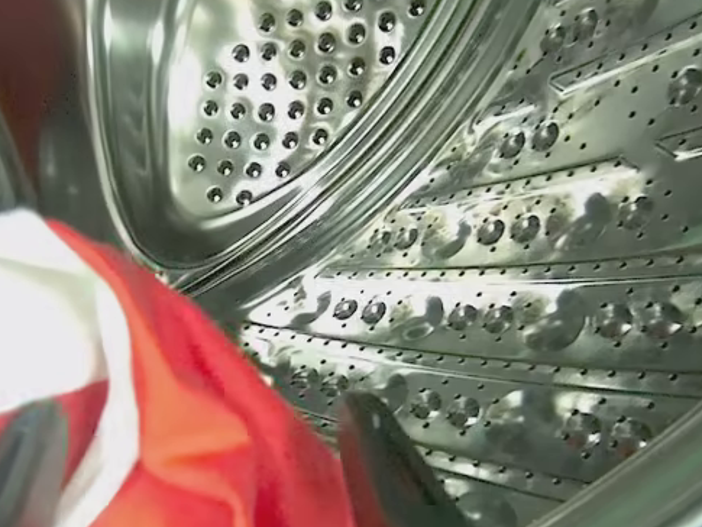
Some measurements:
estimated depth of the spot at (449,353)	29.6 cm.
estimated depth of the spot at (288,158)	36.0 cm.
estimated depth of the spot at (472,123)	34.6 cm.
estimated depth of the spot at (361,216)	36.7 cm.
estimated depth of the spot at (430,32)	34.5 cm.
